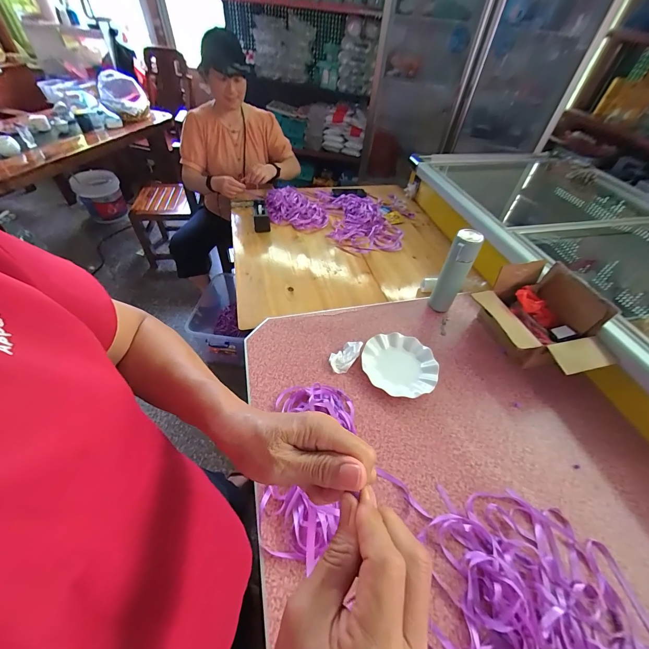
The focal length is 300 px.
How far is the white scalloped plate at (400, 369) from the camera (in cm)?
75.0
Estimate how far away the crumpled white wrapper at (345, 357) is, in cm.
75.6
